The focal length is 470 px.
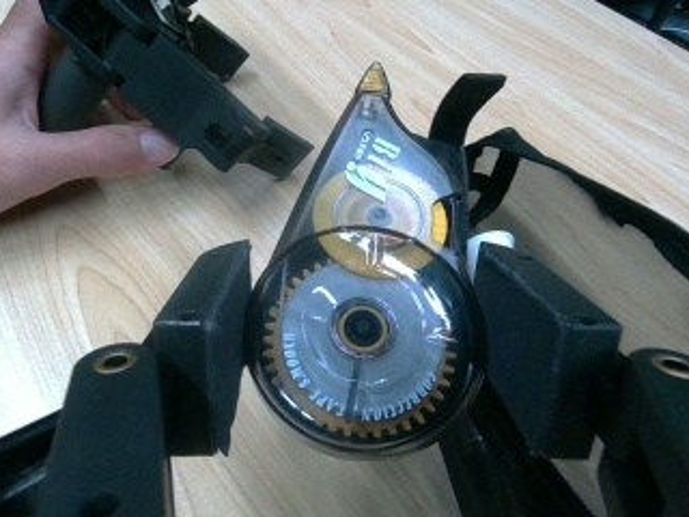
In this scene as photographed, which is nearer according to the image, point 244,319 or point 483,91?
point 244,319

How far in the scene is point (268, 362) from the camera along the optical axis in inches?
3.43

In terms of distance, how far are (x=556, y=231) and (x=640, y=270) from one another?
0.150ft

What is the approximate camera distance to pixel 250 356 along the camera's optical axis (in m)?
0.089

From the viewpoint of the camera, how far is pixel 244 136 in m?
0.189

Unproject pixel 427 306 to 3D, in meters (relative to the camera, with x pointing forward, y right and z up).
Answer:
(0.088, 0.015, -0.009)

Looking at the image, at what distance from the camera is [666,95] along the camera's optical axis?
0.356 m

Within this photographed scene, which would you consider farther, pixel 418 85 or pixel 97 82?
pixel 418 85

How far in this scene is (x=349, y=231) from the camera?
9.1cm

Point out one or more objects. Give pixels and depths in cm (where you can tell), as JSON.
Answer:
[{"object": "wooden table", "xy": [1, 302], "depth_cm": 19.2}, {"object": "clear correction tape dispenser", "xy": [364, 322]}]

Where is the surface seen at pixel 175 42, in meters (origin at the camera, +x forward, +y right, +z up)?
(0.184, -0.068, 0.088)

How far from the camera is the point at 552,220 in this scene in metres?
0.267

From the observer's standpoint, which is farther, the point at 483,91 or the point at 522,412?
the point at 483,91

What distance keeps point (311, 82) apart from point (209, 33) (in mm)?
72

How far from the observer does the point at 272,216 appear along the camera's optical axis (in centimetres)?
24.0

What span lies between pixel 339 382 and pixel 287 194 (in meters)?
0.176

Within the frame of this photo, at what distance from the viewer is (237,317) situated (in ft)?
0.287
